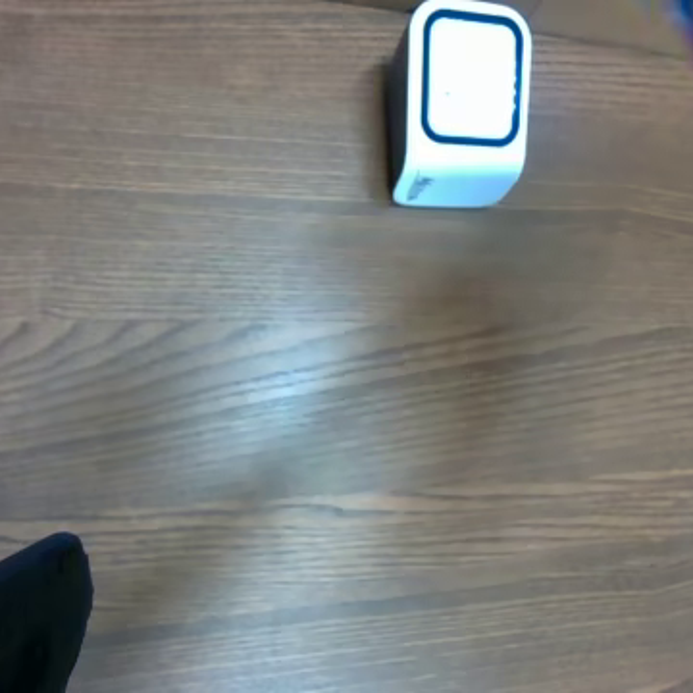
[request] How far is it, along the gripper's heading, from the fingertips to the small white scanner? [inches]
[reply] 15.3 inches
[request] From the gripper's perspective, how far above or below its aim is the small white scanner? [inches]
[reply] 2.3 inches up
[request] Must the end effector translate rightward to align with the small white scanner?
[reply] yes
